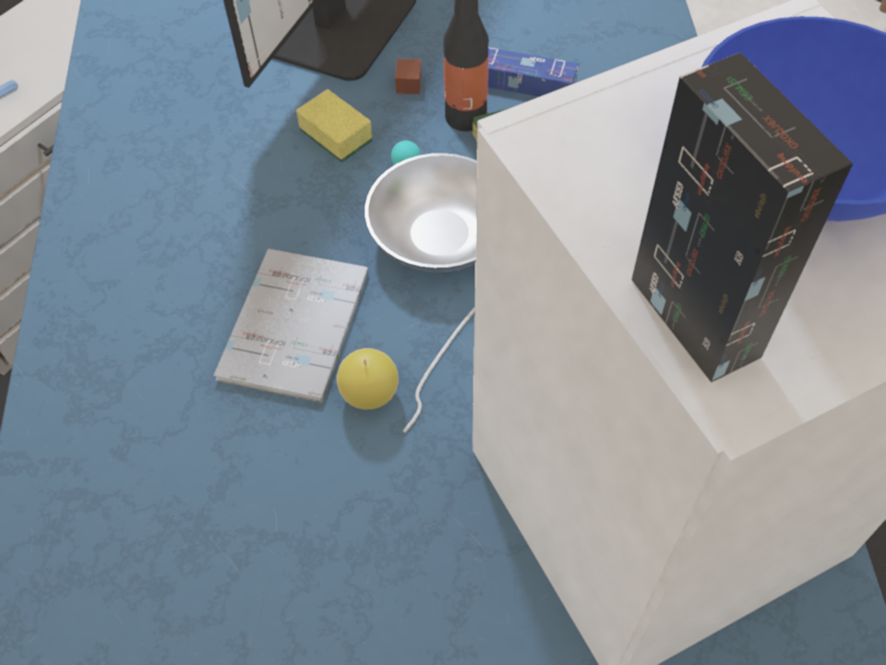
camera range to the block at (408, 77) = 1.43 m
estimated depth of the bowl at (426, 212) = 1.32 m
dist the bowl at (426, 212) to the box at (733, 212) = 0.85 m
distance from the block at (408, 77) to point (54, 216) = 0.52 m
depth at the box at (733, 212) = 0.50 m
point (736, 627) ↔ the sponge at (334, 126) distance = 0.81 m
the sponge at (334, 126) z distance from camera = 1.36 m
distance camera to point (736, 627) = 1.02 m
